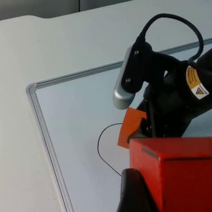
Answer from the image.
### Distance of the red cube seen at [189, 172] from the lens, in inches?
4

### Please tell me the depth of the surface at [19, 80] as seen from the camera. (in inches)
22

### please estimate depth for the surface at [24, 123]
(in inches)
20

